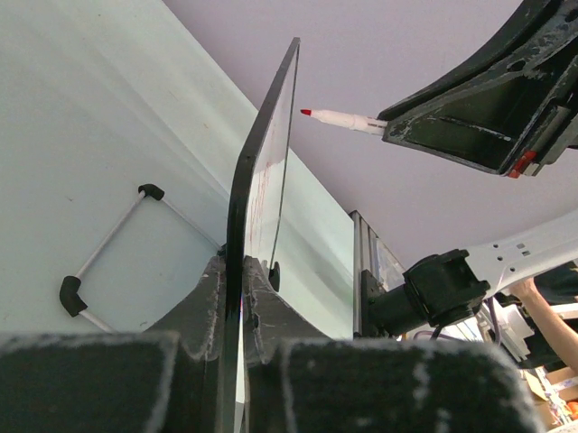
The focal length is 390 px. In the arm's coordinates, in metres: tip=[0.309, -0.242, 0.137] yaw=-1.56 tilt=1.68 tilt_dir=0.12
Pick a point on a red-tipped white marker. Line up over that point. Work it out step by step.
Red-tipped white marker: pixel (357, 122)
Spot straight below the gripper: (66, 390)
Offset right in the image ≈ 0.060 m
Offset up in the image ≈ 0.130 m
Image right, in the arm's axes = (cos(yaw), sin(yaw)) = (cos(-1.56), sin(-1.56)) = (0.011, -1.000)
Image up, in the arm's axes = (-sin(yaw), cos(yaw)) = (1.000, 0.011)
Move = offset right · image right + offset up · image up = 0.060 · (0.011, -1.000) + 0.130 · (1.000, 0.011) = (0.131, -0.059) m
New position = tip + move = (0.309, -0.242) + (0.131, -0.059) = (0.440, -0.301) m
Length of the move = √(0.131² + (-0.059)²) = 0.144 m
Lined up before moving (within 0.02 m)? 0.144 ≥ 0.02, so no
